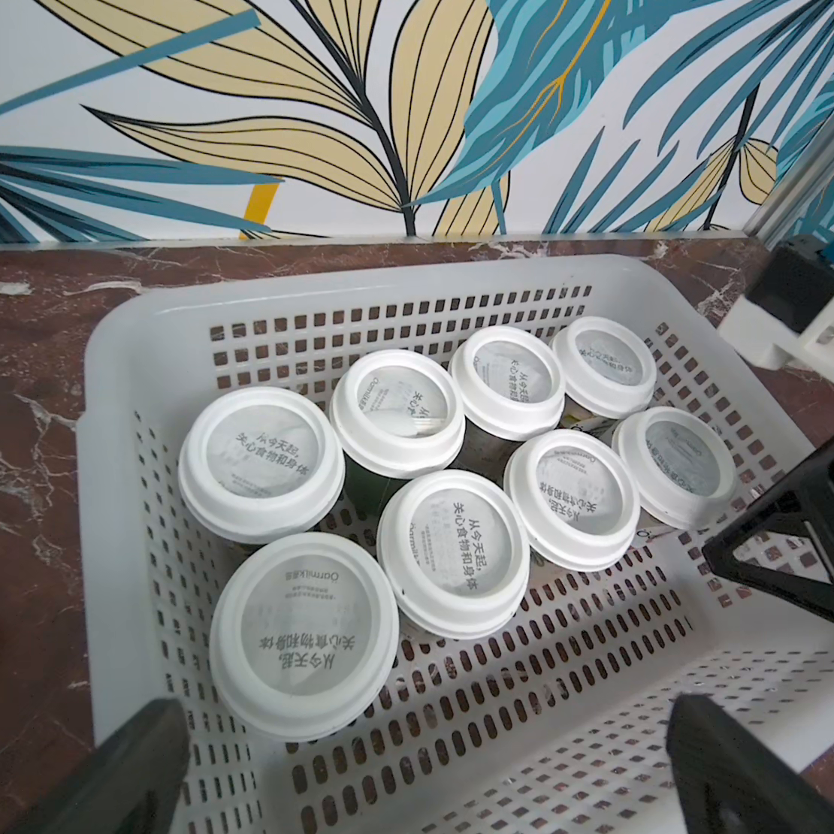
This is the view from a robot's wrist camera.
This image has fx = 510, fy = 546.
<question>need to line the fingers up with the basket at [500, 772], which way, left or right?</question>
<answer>right</answer>
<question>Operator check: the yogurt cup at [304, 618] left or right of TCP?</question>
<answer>left</answer>
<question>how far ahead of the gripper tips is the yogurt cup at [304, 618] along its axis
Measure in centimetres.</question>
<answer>approximately 8.5 centimetres</answer>
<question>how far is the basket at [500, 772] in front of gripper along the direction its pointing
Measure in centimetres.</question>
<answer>approximately 8.7 centimetres</answer>
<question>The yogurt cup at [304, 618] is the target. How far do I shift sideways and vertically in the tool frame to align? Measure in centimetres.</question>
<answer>left 4.8 centimetres, down 6.5 centimetres</answer>
